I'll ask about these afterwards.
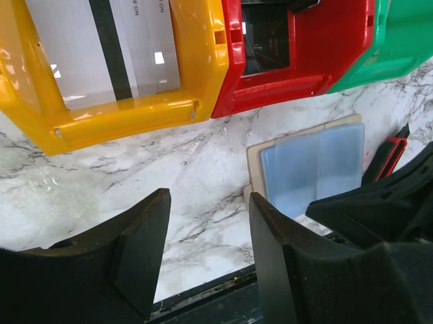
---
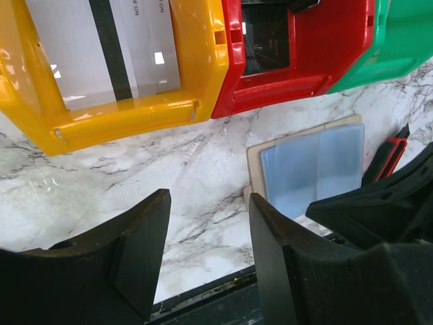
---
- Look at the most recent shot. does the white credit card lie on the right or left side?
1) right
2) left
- 2
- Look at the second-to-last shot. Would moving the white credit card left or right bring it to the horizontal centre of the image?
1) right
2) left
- 1
